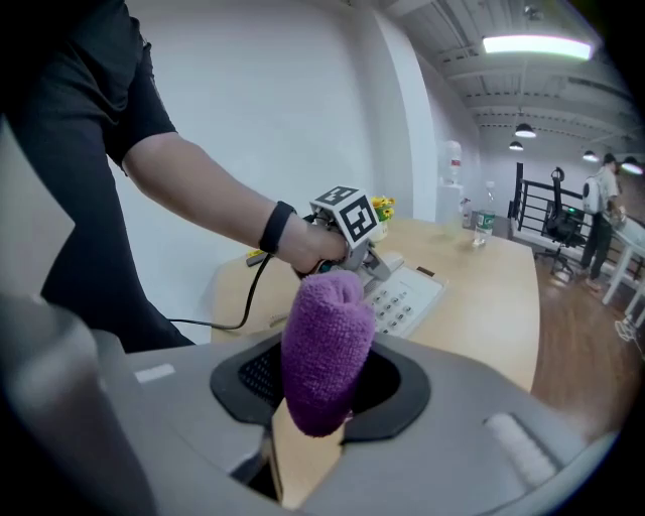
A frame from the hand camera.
Tell me the distance from the camera to the telephone located at [405, 297]. (in cm) Roughly is fine.

About 26 cm from the camera.

How far off is the cloth located at [326, 347] from whoever took this picture? (in cm) Roughly is fine.

Around 7 cm.

Please compare pixel [438, 189] and pixel [278, 235] and say which is nearer to the camera.

Pixel [278, 235] sits closer.

Which is the far one, pixel [303, 248] or pixel [339, 381]?

Probably pixel [303, 248].

